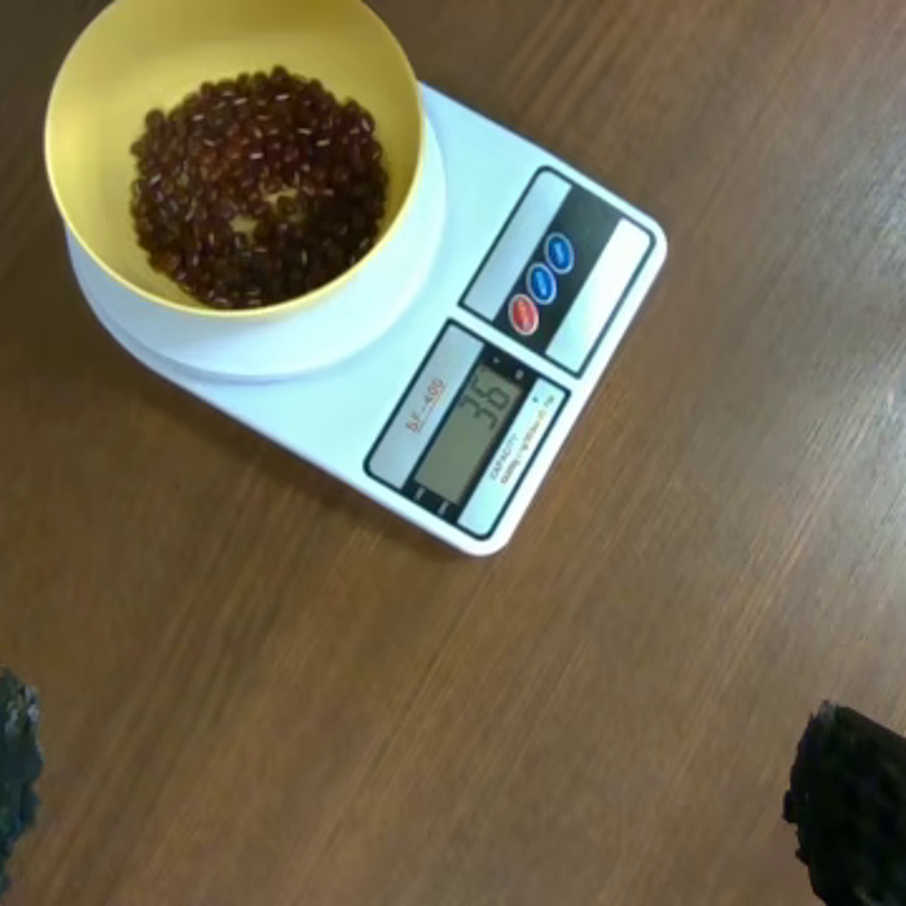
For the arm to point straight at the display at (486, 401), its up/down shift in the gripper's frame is 48 mm down.
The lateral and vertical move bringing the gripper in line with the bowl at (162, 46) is 92 mm left and 75 mm up.
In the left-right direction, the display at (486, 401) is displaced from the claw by 22 mm right.
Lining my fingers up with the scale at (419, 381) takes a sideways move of 4 mm left.
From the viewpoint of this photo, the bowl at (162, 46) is 281 mm away.
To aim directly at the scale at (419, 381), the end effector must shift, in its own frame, down.
